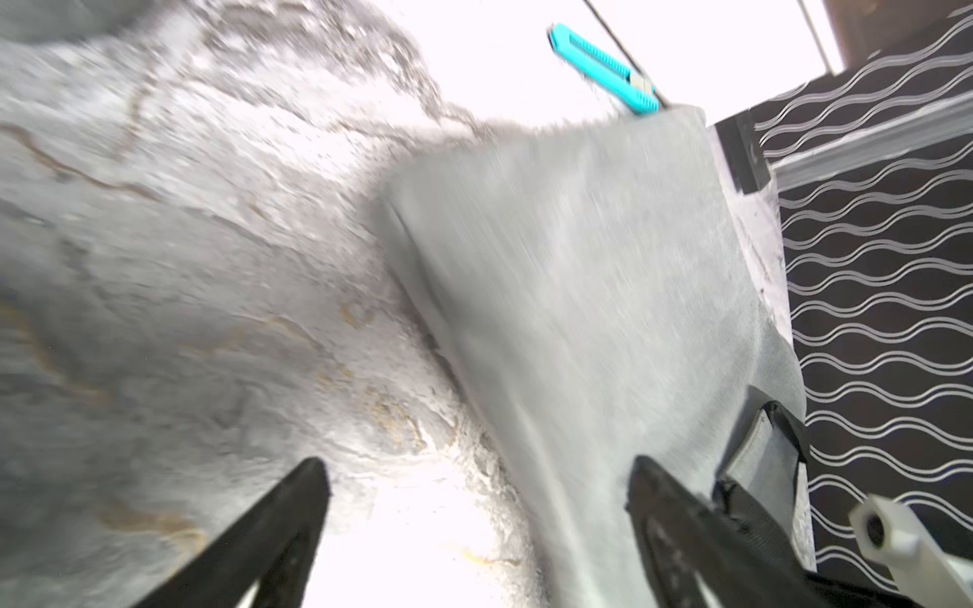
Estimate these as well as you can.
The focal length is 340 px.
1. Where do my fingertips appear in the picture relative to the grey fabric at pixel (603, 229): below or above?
In the picture, the fingertips are below the grey fabric at pixel (603, 229).
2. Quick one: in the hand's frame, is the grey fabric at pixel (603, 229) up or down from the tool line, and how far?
Move 2.0 cm up.
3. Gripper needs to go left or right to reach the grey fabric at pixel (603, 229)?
Right, judging by the image.
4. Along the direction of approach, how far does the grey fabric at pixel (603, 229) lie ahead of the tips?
Roughly 16.3 cm.
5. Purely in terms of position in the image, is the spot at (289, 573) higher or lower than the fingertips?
In the image, the spot at (289, 573) appears lower than the fingertips.
